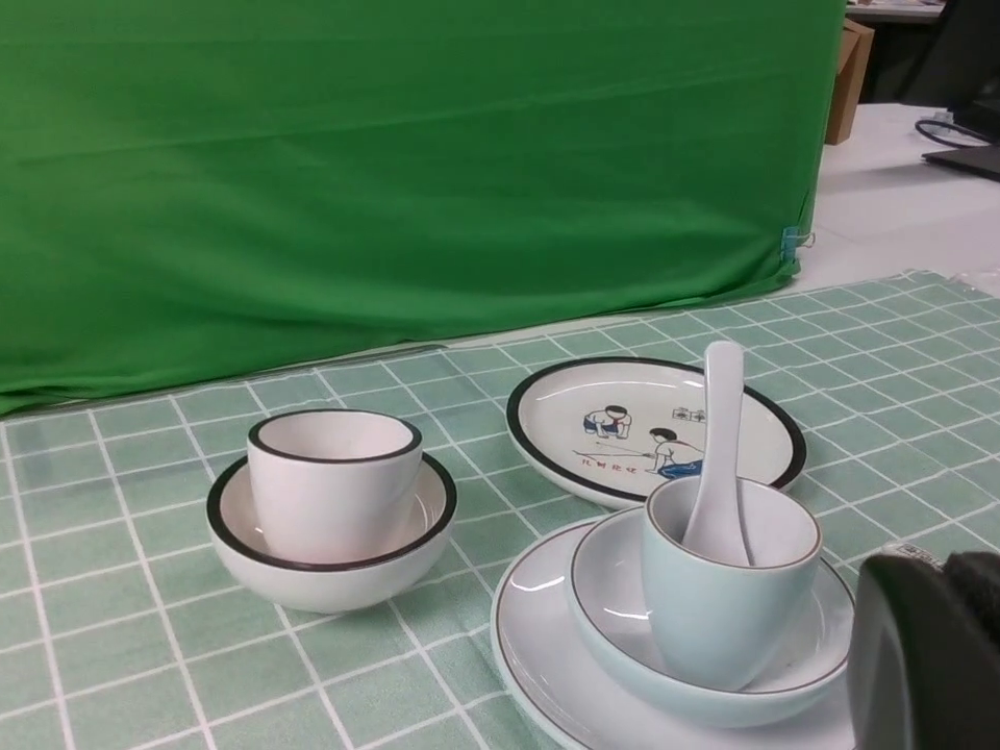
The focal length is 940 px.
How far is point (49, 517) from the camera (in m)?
0.49
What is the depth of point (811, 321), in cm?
84.4
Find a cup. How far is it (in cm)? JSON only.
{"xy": [343, 482], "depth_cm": 40.2}
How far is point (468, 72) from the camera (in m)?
0.66
